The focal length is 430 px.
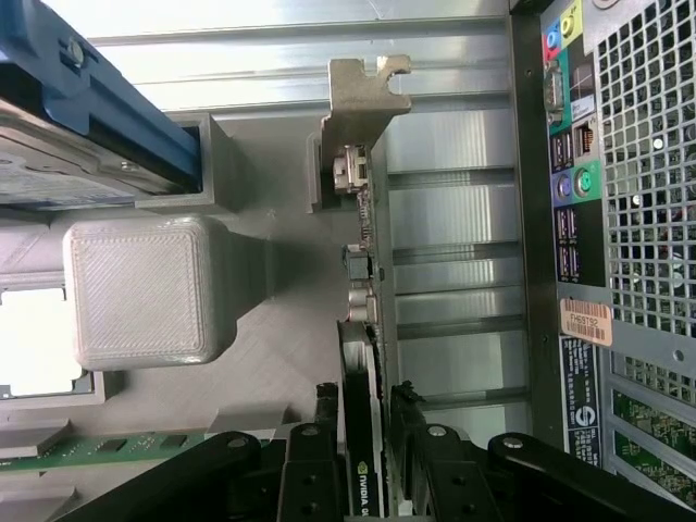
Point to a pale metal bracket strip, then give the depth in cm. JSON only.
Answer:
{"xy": [363, 99], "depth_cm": 9.9}

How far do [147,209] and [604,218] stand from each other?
0.20 metres

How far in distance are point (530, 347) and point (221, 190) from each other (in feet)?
0.55

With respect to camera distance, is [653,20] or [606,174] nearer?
[653,20]

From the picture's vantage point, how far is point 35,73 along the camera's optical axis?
0.258ft

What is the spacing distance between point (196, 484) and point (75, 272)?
0.153 ft

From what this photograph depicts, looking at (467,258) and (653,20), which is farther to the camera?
(467,258)

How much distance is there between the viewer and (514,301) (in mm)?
229

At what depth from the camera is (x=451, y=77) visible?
22.5 centimetres

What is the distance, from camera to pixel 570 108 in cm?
19.0

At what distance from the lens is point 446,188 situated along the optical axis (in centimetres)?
22.7

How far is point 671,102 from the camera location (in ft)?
0.45

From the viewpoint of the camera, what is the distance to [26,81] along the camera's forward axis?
79 millimetres

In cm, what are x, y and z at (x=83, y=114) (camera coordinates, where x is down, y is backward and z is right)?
(-3.5, -9.8, -6.1)

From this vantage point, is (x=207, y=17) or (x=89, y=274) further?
(x=207, y=17)

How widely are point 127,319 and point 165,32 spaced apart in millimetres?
199

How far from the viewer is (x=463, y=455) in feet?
0.30

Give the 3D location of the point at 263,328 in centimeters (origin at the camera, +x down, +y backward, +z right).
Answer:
(3.2, -21.9, -4.3)
